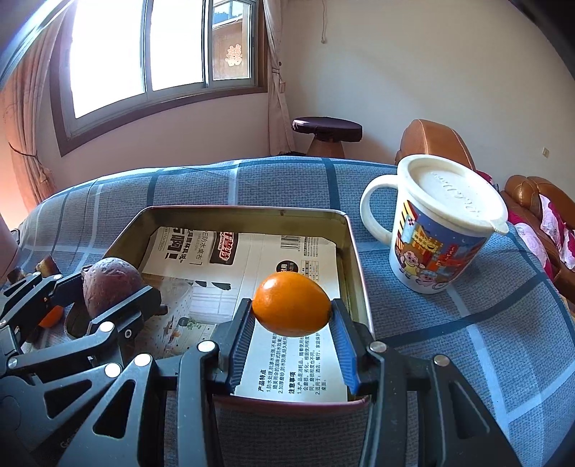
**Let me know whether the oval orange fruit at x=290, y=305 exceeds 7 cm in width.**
nope

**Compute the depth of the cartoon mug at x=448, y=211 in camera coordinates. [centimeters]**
about 10.9 cm

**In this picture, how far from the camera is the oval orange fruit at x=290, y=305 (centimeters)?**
about 10.3 cm

